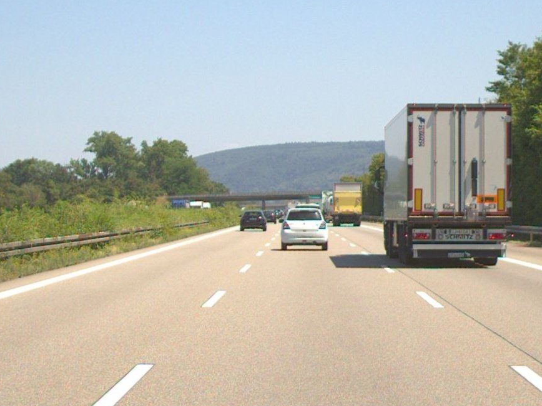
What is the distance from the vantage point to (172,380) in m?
18.3

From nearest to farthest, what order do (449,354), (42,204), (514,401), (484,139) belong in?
(514,401) < (449,354) < (484,139) < (42,204)

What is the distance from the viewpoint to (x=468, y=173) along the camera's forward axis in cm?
5188

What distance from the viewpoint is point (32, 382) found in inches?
719

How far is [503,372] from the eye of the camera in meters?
19.4

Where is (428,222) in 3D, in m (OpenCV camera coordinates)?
(3.84, 0.46, 52.00)

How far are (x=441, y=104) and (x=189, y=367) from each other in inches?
1275

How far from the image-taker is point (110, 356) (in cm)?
2098

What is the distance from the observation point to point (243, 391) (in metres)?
17.4

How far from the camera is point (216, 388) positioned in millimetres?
17681

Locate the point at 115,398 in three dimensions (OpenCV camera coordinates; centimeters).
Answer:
(-122, 152, 1669)

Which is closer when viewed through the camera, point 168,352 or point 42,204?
point 168,352

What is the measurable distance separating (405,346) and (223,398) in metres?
6.36

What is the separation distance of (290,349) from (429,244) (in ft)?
106

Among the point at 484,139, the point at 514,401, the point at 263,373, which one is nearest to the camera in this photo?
the point at 514,401

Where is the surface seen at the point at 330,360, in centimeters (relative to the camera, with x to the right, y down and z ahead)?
(57, 153, 2086)

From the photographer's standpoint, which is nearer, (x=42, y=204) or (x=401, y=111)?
(x=401, y=111)

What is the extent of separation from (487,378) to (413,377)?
0.69 metres

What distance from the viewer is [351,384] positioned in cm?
1815

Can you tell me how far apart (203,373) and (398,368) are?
189 centimetres

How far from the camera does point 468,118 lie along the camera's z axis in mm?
51875

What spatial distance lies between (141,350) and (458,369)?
387 cm
